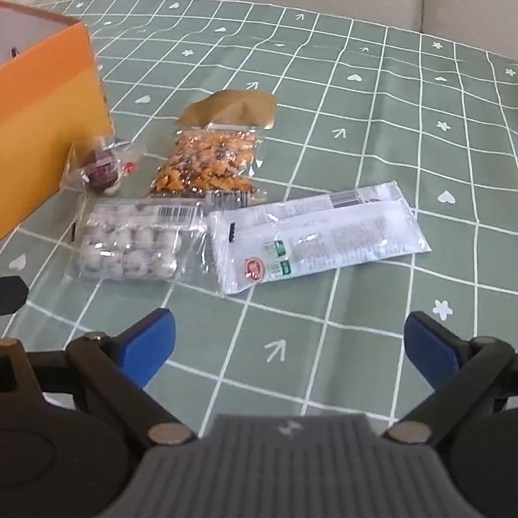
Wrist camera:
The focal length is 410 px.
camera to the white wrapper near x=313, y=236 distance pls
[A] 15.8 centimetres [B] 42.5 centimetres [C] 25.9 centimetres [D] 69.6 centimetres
C
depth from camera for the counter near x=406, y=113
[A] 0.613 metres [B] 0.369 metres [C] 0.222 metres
B
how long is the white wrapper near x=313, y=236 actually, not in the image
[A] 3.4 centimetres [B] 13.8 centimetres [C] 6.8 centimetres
B
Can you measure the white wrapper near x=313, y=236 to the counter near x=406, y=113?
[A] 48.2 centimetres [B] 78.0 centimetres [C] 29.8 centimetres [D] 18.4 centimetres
D
